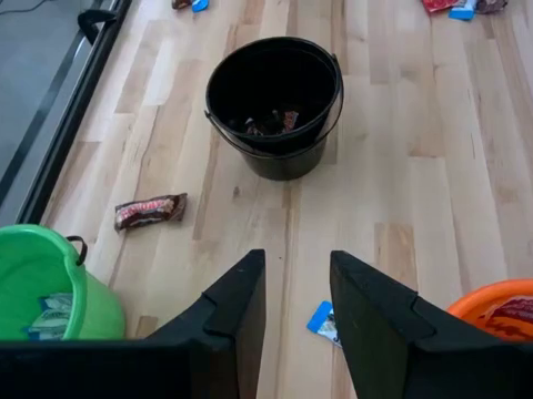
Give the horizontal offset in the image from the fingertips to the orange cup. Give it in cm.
It comes to 17.4 centimetres right.

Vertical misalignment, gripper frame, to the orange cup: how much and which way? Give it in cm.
Moving 10.6 centimetres down aligns it.

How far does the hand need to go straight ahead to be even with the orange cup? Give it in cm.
Looks like 12.0 centimetres.

